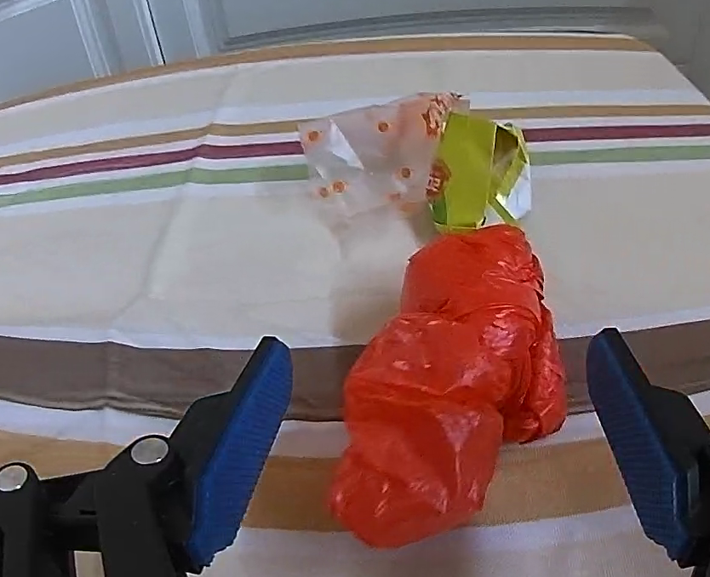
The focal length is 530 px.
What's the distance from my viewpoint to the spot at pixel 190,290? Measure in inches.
From where the picture was taken, the spot at pixel 190,290 is about 7.9 in away.
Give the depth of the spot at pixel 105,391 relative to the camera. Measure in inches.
The depth of the spot at pixel 105,391 is 6.8 in.
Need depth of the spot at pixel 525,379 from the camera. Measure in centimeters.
Along the camera's viewing axis, the spot at pixel 525,379 is 12.0 cm out.
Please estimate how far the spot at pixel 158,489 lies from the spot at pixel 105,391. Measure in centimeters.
The estimated distance from the spot at pixel 105,391 to the spot at pixel 158,489 is 11.5 cm.
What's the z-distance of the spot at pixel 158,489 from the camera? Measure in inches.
The z-distance from the camera to the spot at pixel 158,489 is 3.0 in.
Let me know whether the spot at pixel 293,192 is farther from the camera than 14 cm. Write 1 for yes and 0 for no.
1
